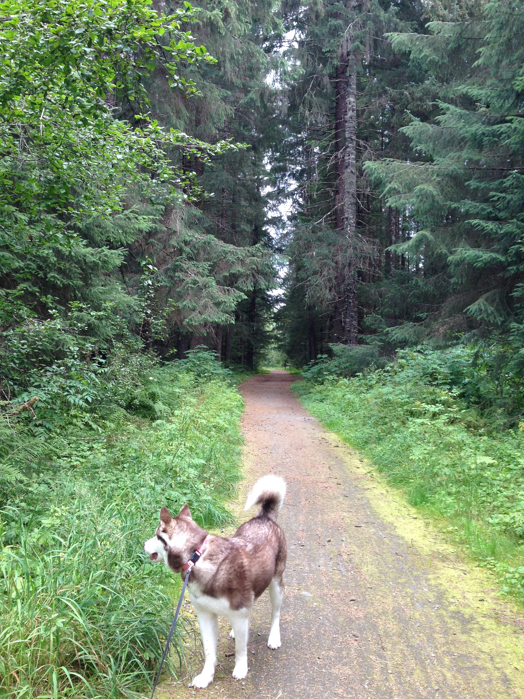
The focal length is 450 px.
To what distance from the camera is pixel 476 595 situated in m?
3.97

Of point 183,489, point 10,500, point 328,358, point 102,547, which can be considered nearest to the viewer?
point 102,547

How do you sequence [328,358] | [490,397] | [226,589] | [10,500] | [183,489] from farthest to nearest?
[328,358] → [490,397] → [183,489] → [10,500] → [226,589]

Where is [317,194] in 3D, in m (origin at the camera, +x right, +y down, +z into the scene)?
(2.70, -7.51, 21.63)

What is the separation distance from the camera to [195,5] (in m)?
12.3

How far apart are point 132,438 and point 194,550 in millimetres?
4243

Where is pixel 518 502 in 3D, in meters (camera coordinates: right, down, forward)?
(2.95, 1.75, 5.09)

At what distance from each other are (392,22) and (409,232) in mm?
8352

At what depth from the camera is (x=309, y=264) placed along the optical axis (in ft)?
59.0

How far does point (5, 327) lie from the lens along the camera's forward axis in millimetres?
6858

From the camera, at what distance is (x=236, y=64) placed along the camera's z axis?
1445 centimetres

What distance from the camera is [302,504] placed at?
20.6 ft

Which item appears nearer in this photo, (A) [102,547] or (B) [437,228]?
(A) [102,547]

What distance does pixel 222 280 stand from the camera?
1715 cm

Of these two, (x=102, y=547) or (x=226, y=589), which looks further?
(x=102, y=547)

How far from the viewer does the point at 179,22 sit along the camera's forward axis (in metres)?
4.03

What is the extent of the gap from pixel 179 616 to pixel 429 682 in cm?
184

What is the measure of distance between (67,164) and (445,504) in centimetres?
603

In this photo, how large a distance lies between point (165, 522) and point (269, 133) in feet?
71.4

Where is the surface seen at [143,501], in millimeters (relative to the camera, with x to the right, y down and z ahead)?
(-1224, 1565, 4623)

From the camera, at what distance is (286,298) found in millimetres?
28336

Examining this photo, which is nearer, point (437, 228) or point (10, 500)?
point (10, 500)

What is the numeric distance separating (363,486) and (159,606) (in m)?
4.60
